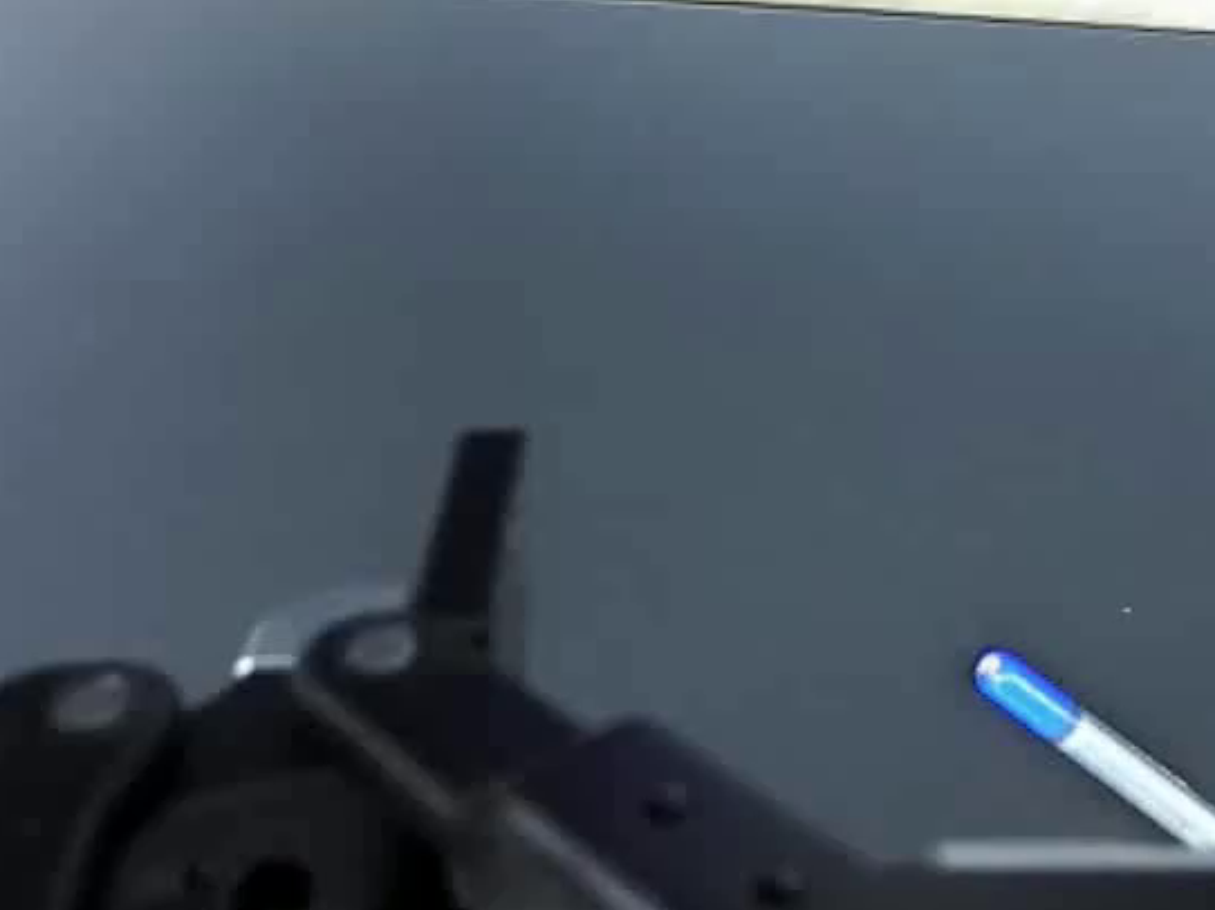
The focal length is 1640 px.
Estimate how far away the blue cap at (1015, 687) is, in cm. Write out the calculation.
Physical size ≈ 4.4 cm
Edge pixels: (977, 659), (1070, 729)
Size in the image = √((1070 − 977)² + (729 − 659)²) = 116 px
Depth = focal length × physical size / size in the image = 1640 × 4.4 / 116 = 62.2 cm
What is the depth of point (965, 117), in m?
0.56
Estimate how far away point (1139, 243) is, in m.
0.58
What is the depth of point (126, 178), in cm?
51.1
